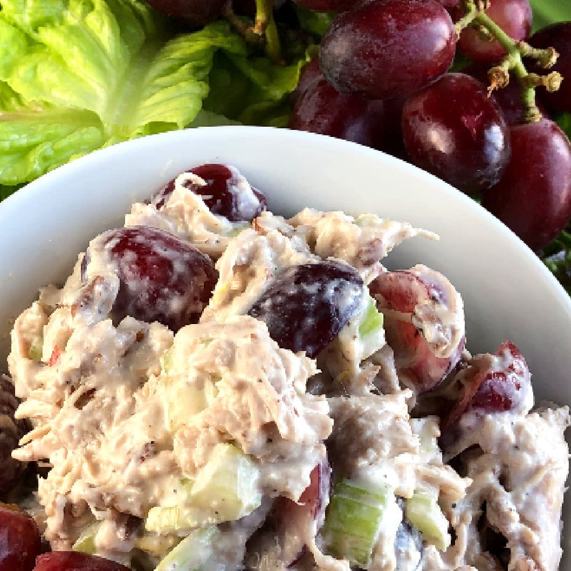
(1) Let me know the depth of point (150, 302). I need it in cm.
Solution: 19.8 centimeters
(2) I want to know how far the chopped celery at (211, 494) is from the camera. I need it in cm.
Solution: 17.8 centimeters
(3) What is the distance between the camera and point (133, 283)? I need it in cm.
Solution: 19.8 centimeters
